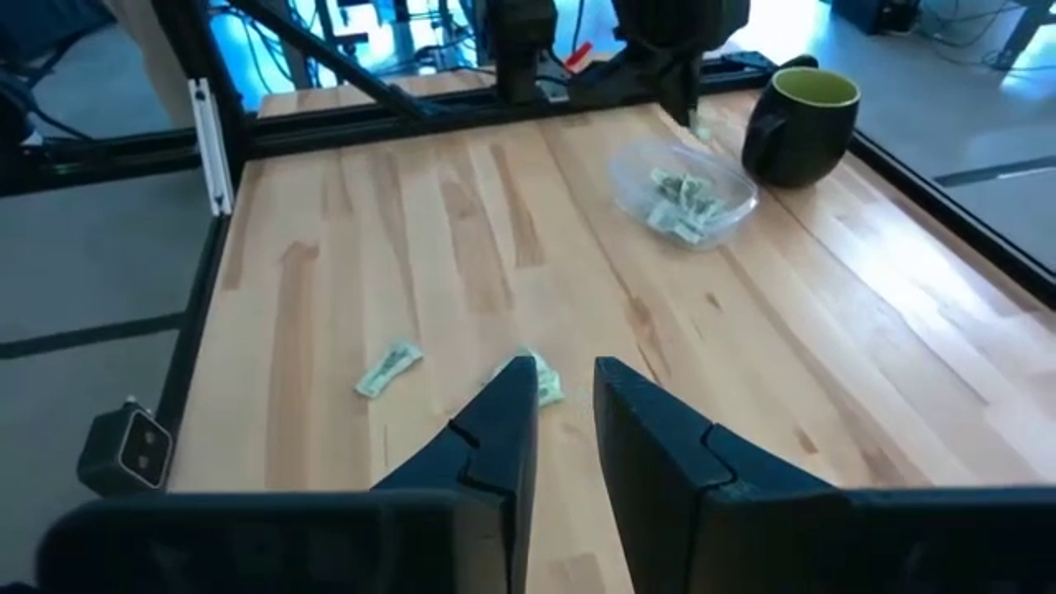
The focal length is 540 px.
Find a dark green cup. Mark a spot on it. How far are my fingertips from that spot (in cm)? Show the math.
Where the fingertips would meet: pixel (577, 385), depth ≈ 10.9 cm
Dark green cup: pixel (801, 124), depth ≈ 52.6 cm
Forward = object depth - fingertip depth = 52.6 - 10.9 = 41.7 cm
Right of the fingertips ≈ 26.2 cm
Down from the fingertips ≈ -18.5 cm
Total distance = √(forward² + right² + down²) = √(41.7² + 26.2² + (-18.5)²) = 52.6 cm
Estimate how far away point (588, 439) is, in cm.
38.8
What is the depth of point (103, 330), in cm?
161.1
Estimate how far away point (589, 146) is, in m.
0.673
